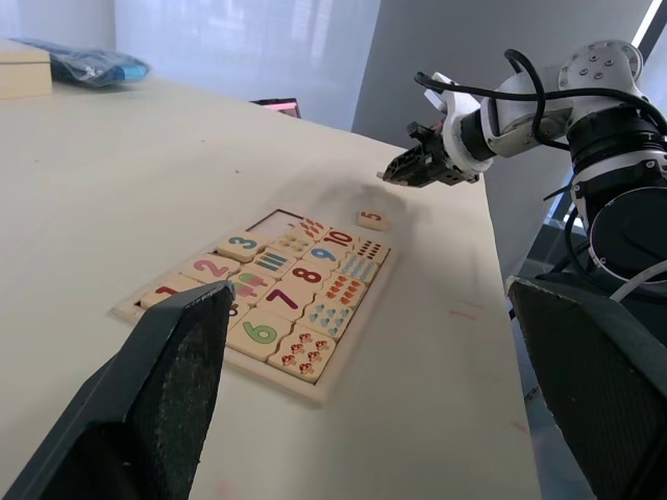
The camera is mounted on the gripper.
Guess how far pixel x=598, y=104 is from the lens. It's about 325 millimetres away.
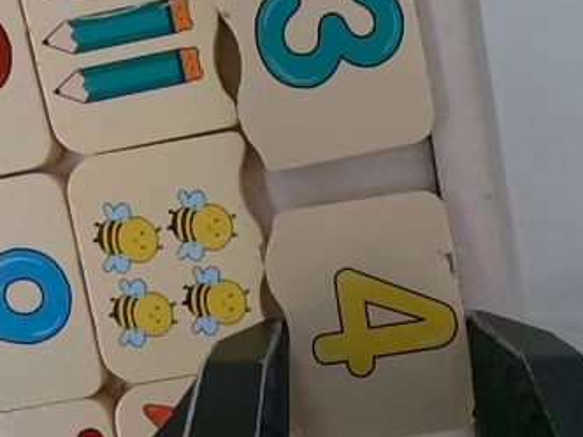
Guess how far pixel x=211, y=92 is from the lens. It's about 105 millimetres away.
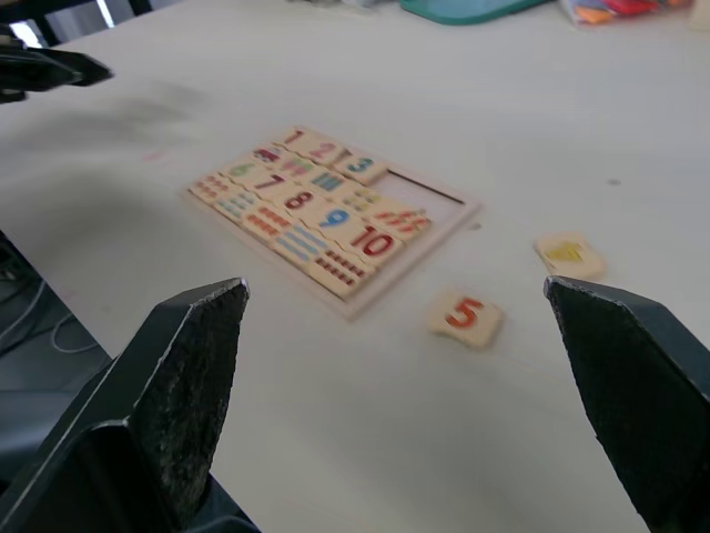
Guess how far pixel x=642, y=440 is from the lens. It's about 71 millimetres away.
